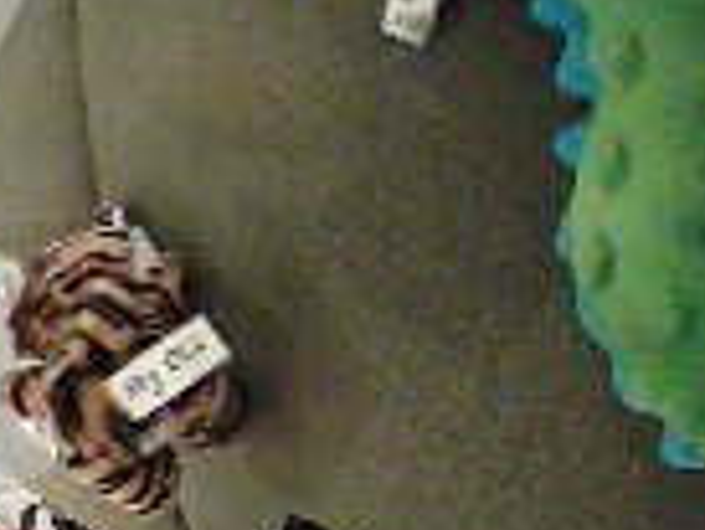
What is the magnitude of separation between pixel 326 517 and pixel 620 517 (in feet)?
0.483

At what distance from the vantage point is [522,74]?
138 millimetres

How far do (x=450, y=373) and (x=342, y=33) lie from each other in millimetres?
154

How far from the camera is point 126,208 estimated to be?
0.798ft

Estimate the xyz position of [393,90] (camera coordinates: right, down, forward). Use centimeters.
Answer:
(1.8, -7.2, 16.0)

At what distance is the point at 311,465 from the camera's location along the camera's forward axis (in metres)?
0.185

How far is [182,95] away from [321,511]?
0.254m

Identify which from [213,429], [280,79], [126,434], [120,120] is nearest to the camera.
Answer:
[126,434]

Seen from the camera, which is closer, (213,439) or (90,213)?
(213,439)

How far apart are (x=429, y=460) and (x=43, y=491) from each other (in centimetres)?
68.6

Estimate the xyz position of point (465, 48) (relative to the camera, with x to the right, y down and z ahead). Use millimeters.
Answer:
(45, -86, 146)

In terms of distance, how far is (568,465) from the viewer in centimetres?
13.0

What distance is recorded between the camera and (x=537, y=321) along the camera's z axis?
13.8cm

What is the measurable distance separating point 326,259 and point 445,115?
0.253ft

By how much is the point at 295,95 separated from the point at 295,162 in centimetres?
3.2

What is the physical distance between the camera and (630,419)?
0.397 feet

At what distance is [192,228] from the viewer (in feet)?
0.700

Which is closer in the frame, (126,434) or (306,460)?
(126,434)

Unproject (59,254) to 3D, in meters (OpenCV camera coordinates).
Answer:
(-0.158, -0.015, 0.180)

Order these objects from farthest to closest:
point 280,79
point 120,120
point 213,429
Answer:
point 120,120
point 280,79
point 213,429

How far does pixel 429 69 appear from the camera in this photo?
0.153m

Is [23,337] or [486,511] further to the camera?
[23,337]

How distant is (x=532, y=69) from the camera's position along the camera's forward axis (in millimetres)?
136
